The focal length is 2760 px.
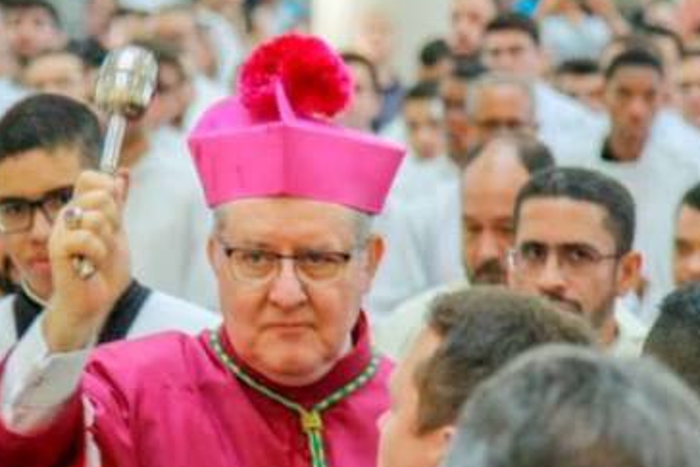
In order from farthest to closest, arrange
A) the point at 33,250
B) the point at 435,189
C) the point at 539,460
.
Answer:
the point at 435,189 > the point at 33,250 > the point at 539,460

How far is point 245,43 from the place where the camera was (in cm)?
1954

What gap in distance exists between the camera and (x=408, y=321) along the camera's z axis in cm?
655

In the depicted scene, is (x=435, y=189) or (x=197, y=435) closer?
(x=197, y=435)

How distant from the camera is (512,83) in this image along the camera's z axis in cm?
965

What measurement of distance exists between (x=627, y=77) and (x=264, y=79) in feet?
21.0

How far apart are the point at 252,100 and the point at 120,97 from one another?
529 mm

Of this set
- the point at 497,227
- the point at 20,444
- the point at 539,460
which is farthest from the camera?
the point at 497,227

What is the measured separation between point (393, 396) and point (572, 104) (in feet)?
29.9

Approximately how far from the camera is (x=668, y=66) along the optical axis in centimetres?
1335

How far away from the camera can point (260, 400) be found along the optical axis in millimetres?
4328

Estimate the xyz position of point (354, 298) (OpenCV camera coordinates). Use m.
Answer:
(0.01, 0.10, 4.32)

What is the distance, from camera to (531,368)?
100 inches

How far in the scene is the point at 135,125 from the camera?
8.69m

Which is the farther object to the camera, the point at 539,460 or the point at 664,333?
the point at 664,333

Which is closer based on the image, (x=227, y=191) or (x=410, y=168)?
(x=227, y=191)

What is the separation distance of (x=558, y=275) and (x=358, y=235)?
1.56 metres

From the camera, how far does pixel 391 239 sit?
31.5 ft

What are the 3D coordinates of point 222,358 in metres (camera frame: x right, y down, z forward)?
(-0.20, 0.20, 4.35)

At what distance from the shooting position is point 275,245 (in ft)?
14.0

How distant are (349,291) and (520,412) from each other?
1.82 meters

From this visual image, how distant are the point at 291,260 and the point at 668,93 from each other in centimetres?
744

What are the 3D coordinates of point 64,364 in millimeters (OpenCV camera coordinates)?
(-400, 183, 3859)
